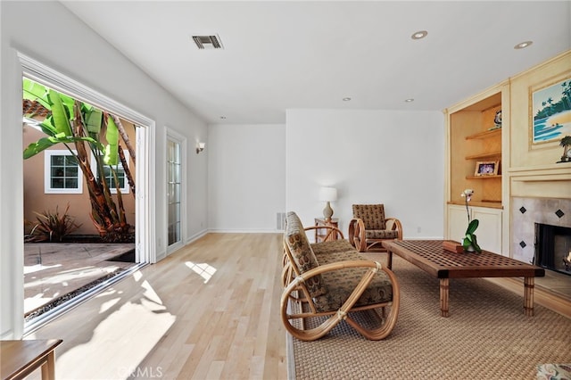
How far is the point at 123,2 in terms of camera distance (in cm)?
226

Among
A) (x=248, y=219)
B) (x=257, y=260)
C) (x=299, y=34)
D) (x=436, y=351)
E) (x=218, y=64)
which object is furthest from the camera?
(x=248, y=219)

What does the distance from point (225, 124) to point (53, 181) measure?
4148mm

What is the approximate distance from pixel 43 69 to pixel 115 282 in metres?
2.29

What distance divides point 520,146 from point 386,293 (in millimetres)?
3276

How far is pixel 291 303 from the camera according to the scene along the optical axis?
2.65 m

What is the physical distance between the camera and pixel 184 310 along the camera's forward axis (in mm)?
2467

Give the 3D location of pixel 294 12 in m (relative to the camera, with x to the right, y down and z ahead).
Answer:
(0.08, -1.57, 2.39)

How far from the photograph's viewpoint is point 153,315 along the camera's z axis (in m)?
2.38

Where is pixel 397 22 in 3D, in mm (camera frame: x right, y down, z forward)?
(1056, -1577, 2531)

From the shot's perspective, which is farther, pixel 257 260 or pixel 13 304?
pixel 257 260

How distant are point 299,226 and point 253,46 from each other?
2.05 meters

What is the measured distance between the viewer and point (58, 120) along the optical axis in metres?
3.93

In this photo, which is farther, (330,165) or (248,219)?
(248,219)

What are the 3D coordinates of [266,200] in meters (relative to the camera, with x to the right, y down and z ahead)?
(-0.48, 0.26, 6.73)

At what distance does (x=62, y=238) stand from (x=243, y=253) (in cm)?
411

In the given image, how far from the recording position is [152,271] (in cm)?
360

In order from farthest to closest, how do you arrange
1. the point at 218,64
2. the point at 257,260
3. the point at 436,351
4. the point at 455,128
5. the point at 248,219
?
the point at 248,219
the point at 455,128
the point at 257,260
the point at 218,64
the point at 436,351

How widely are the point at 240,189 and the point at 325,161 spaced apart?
238 cm

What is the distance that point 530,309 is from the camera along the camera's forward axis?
7.77ft

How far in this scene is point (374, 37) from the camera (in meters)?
2.80

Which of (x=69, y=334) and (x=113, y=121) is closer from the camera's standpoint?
(x=69, y=334)

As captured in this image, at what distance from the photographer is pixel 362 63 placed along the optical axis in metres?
3.41
